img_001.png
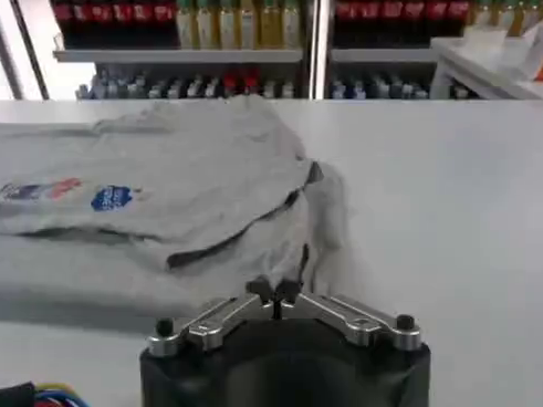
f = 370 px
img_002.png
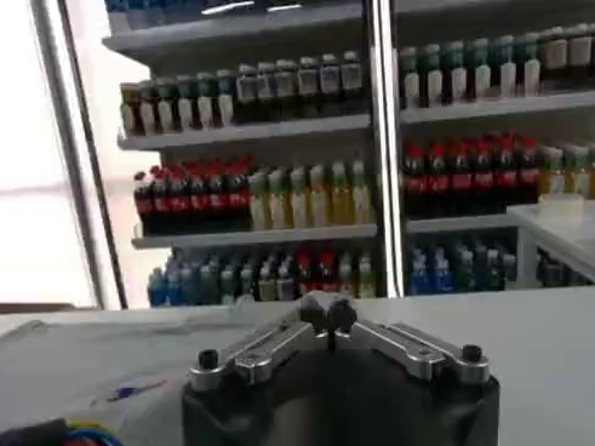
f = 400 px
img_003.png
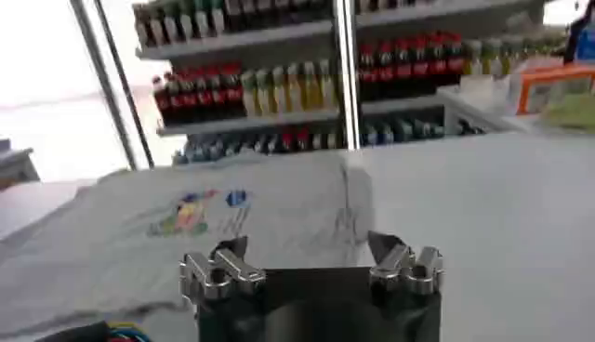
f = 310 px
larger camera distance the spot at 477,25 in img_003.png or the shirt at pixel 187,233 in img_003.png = The spot at 477,25 in img_003.png.
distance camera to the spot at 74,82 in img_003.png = 212 cm.
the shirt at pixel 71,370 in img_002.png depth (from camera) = 50 cm.
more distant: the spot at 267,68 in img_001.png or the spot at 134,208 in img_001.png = The spot at 267,68 in img_001.png.
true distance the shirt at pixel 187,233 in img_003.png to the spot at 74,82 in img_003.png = 237 cm.
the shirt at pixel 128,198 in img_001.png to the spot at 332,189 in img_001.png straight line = 19 cm.
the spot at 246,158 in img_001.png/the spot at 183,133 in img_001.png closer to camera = The spot at 246,158 in img_001.png.
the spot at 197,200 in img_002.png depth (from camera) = 143 cm.
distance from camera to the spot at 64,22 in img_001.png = 127 cm.
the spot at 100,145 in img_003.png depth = 235 cm.
